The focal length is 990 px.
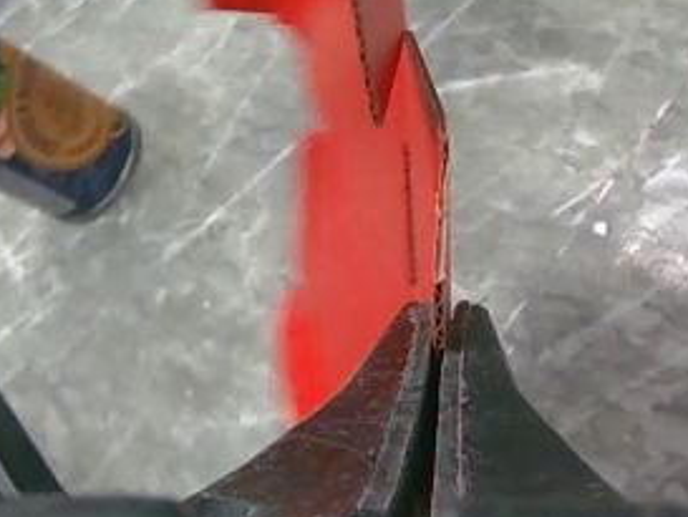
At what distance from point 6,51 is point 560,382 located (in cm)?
32.8

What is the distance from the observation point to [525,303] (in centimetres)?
40.2

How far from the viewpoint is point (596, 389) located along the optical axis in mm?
372

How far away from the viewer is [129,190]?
57.8cm

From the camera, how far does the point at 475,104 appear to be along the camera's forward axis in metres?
0.46

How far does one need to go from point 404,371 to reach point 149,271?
0.44 m

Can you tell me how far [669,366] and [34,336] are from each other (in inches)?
14.42

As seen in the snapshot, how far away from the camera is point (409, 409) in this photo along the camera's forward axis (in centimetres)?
10.1

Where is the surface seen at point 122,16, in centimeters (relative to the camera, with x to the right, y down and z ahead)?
(-14.0, -15.5, 64.6)

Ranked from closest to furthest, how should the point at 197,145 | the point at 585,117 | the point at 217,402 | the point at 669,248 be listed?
the point at 669,248 < the point at 585,117 < the point at 217,402 < the point at 197,145

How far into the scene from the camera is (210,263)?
0.52 m

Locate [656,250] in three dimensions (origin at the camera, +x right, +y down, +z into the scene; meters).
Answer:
(0.122, -0.003, 0.376)

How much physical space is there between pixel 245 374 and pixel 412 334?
0.36 metres

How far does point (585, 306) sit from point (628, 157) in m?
0.07

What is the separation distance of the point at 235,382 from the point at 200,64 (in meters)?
0.20

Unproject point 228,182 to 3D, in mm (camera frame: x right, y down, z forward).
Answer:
(-59, -40, 533)

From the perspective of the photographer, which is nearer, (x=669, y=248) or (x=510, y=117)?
(x=669, y=248)

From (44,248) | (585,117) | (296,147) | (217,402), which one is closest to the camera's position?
(585,117)

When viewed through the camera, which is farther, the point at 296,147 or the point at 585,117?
the point at 296,147

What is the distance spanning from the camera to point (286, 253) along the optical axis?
0.49 metres

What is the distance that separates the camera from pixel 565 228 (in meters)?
0.40

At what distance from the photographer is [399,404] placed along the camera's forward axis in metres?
0.10

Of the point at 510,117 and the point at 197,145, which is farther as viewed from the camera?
the point at 197,145
